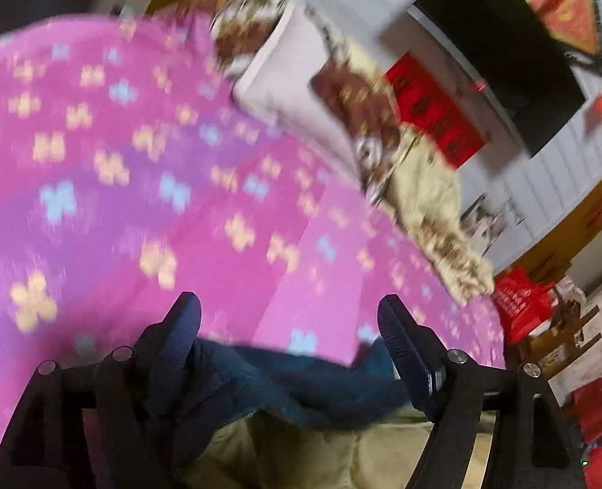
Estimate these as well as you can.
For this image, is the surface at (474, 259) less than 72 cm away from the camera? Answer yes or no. no
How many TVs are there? Just one
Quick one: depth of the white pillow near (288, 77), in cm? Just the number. 54.1
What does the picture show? A tilted view of a bedroom shows a bed with a flowered cover, a pillow and crumpled fabrics on it, a wall-mounted TV, and two black gripper jaws in front.
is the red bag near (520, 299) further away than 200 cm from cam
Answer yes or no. no
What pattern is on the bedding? It has small yellow and blue flowers on a pink and purple background.
